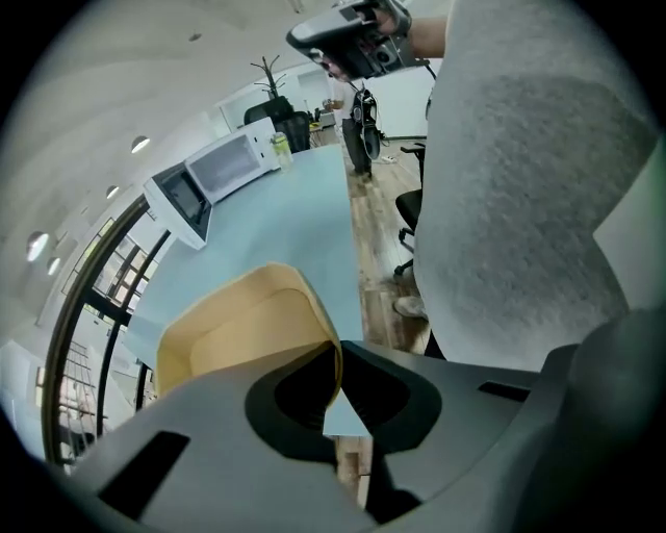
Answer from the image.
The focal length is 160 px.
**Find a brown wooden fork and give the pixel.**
I can't see the brown wooden fork here.

